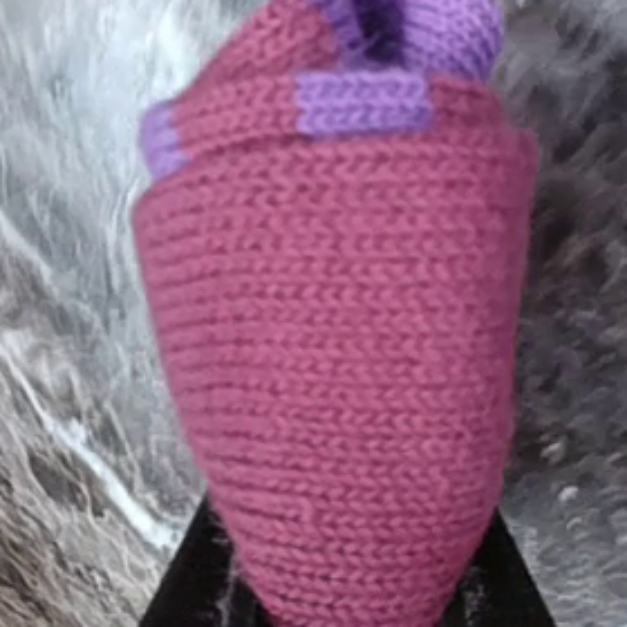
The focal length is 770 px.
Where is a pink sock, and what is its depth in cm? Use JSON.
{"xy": [332, 220], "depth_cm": 5.7}
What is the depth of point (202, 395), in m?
0.06
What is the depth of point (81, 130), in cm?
13.1
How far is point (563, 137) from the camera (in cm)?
11.5
